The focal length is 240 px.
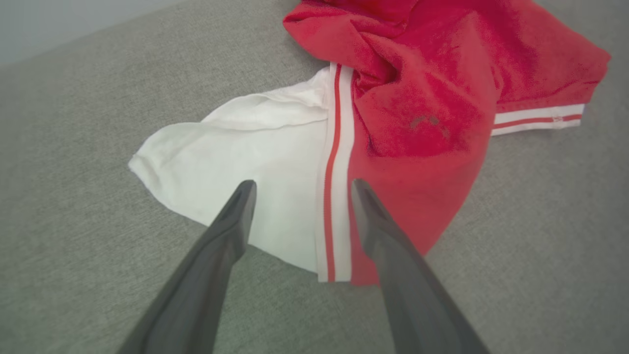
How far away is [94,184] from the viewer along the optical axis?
144mm

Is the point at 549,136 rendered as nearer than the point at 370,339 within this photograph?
No

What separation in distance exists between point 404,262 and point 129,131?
0.609ft

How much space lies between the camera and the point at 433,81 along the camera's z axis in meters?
0.14

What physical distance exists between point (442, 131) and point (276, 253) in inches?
4.44

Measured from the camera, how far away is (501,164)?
0.519 feet

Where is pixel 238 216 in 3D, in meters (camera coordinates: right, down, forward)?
(-0.026, 0.016, 0.083)

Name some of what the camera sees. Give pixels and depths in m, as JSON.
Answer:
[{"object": "white sleeve", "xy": [221, 162], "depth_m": 0.146}, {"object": "red cloth", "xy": [422, 148], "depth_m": 0.133}]

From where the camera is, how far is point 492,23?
17.6cm

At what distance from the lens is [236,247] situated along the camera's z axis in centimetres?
8.2

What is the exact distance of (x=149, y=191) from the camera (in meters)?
0.14

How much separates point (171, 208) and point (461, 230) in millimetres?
169

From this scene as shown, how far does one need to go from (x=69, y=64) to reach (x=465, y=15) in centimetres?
33.3

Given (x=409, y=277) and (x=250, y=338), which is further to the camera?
(x=250, y=338)

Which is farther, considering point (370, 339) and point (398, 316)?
point (370, 339)

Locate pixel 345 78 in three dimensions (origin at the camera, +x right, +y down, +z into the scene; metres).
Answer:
(0.023, -0.064, 0.168)

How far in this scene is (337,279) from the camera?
0.12m

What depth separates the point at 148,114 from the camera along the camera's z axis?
0.551 feet
